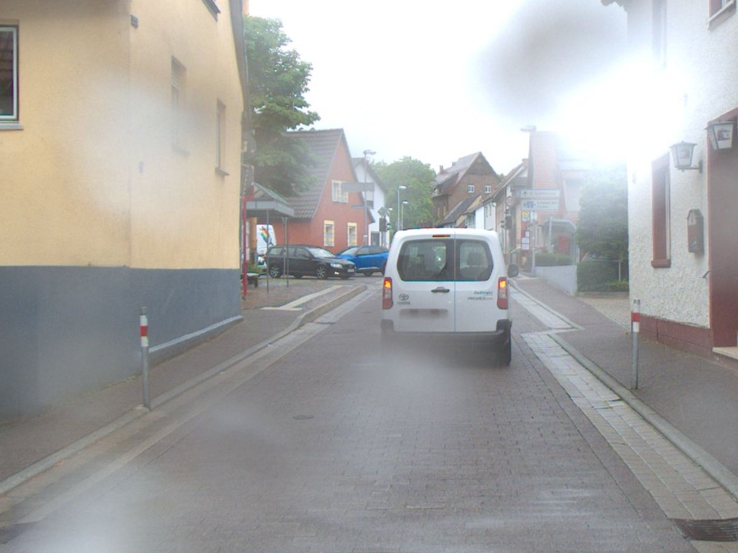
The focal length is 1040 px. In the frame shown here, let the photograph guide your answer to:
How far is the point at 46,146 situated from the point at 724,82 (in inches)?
320

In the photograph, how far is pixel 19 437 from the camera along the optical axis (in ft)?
30.3

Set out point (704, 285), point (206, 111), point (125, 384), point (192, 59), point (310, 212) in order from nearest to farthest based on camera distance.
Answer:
point (125, 384) < point (704, 285) < point (192, 59) < point (206, 111) < point (310, 212)

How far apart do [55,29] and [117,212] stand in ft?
7.14

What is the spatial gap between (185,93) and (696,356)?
26.7ft

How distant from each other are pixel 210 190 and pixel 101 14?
520cm

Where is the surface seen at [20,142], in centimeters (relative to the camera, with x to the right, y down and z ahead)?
(-410, -151, 1271)

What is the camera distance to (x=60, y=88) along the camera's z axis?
41.6ft

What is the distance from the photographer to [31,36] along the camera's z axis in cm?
1266

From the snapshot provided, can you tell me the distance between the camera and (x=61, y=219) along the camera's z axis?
41.8 ft

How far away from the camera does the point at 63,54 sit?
498 inches

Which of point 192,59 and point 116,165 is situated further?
point 192,59

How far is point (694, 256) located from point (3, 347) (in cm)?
855

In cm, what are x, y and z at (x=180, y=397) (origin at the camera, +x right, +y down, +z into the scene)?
(-188, 116, 1068)

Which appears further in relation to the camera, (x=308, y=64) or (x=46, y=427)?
(x=308, y=64)

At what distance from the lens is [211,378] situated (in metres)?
13.2

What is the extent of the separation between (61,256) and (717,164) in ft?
26.4

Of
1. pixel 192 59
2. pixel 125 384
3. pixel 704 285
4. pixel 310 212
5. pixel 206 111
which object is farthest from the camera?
pixel 310 212

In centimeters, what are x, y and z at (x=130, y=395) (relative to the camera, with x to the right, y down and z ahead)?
(-249, 119, 1125)

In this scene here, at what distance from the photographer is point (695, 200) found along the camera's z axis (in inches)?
534

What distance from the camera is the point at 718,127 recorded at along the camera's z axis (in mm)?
10948

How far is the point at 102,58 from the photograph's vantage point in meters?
12.7

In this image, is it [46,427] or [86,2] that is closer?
[46,427]
